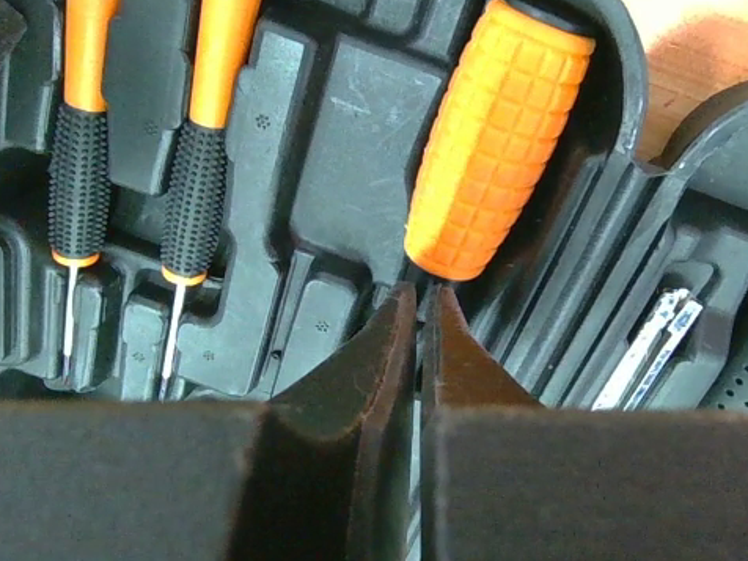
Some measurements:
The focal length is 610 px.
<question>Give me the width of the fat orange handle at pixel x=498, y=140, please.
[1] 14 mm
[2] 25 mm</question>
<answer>[2] 25 mm</answer>
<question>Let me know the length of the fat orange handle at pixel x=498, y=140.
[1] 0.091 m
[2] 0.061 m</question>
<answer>[2] 0.061 m</answer>
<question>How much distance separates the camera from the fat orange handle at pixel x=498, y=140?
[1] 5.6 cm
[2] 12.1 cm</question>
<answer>[2] 12.1 cm</answer>
